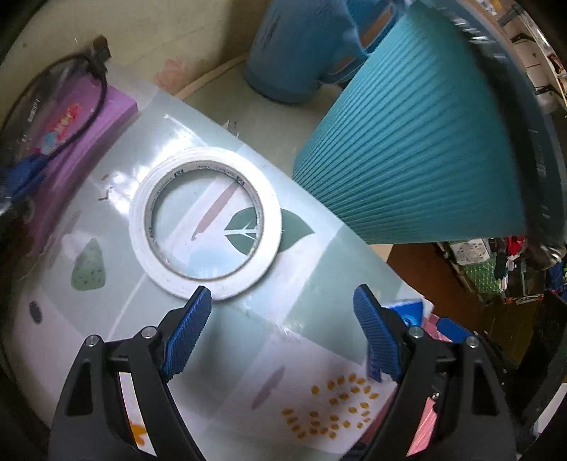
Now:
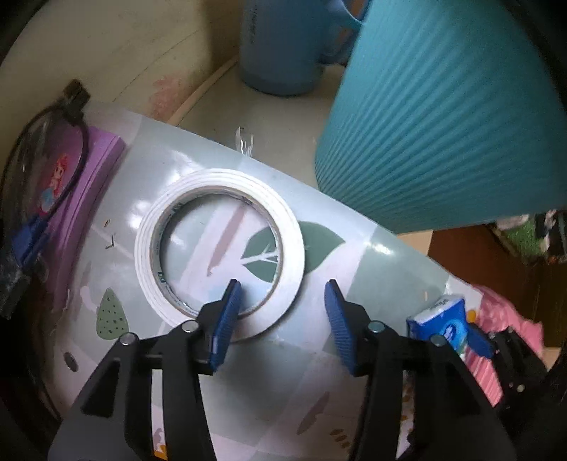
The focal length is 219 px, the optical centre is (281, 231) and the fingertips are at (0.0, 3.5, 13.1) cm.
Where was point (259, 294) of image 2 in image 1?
[234, 262]
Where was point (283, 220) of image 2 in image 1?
[268, 203]
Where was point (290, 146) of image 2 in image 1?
[274, 146]
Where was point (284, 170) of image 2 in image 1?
[274, 163]
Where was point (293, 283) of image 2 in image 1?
[266, 258]
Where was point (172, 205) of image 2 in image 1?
[175, 170]
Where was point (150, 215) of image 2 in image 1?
[152, 175]
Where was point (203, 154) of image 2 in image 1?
[208, 133]
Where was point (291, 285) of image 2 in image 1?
[264, 259]
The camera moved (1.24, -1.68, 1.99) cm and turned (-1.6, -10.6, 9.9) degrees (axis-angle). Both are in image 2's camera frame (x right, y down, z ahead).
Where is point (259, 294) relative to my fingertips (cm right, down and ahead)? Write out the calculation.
Match in image 1: (234, 262)
Lens distortion: small
With the camera's turn undone = (234, 262) rotated by (1.6, 10.6, -9.9) degrees = (280, 259)
Shift in y = 259 - 294 = -35 px
Pixels from centre = 259 - 231 = 28 px
Depth = (focal length * move down - pixels from centre * move ahead) / shift = (219 * (-1.68) - 28 * 1.99) / (-35) = (-367.92 - 55.72) / (-35) = -423.64 / (-35) = 12.1 cm
Right of the camera = (x - centre x) * depth / focal length = (259 - 281) * 12.1 / 219 = -1.2 cm
Down from the camera = (y - centre y) * depth / focal length = (294 - 231) * 12.1 / 219 = 3.5 cm
From the fingertips = (right, down, depth) - fingertips = (-1.2, 3.5, 12.1) - (0.0, 3.5, 13.1) = (-1.2, 0.0, -1.0) cm
Between the fingers? yes
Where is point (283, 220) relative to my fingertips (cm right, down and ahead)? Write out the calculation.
Match in image 1: (268, 203)
Lens distortion: small
With the camera's turn undone = (268, 203) rotated by (1.6, 10.6, -9.9) degrees = (303, 196)
Shift in y = 196 - 220 = -24 px
Pixels from centre = 196 - 231 = -35 px
Depth = (focal length * move down - pixels from centre * move ahead) / shift = (219 * (-1.68) - (-35) * 1.99) / (-24) = (-367.92 - (-69.65)) / (-24) = -298.27 / (-24) = 12.4 cm
Right of the camera = (x - centre x) * depth / focal length = (283 - 281) * 12.4 / 219 = 0.1 cm
Down from the camera = (y - centre y) * depth / focal length = (220 - 231) * 12.4 / 219 = -0.6 cm
From the fingertips = (right, down, depth) - fingertips = (0.1, -0.6, 12.4) - (0.0, 3.5, 13.1) = (0.1, -4.1, -0.7) cm
Between the fingers? no
